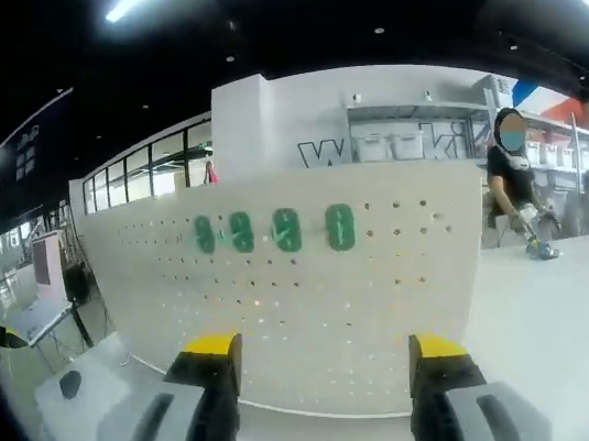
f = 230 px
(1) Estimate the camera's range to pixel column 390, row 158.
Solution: About 191 centimetres
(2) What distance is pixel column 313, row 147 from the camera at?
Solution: About 270 centimetres
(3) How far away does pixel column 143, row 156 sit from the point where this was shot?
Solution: About 417 centimetres
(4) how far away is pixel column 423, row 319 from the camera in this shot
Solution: About 21 centimetres
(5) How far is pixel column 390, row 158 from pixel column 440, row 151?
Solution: About 96 centimetres
